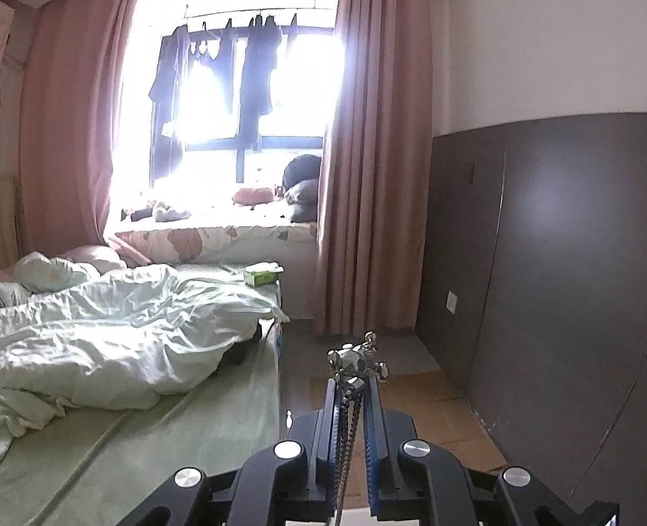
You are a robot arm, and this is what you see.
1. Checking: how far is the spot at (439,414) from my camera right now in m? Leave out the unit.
1.22
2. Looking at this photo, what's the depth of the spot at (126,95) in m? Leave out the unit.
1.61
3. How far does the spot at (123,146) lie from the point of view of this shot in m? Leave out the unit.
1.80
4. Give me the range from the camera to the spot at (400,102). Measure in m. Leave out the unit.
1.55
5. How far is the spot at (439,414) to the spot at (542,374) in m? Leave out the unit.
0.54
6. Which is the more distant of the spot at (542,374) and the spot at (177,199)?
spot at (177,199)
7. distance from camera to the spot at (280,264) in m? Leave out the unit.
1.81
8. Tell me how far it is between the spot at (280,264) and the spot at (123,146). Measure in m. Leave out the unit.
1.36
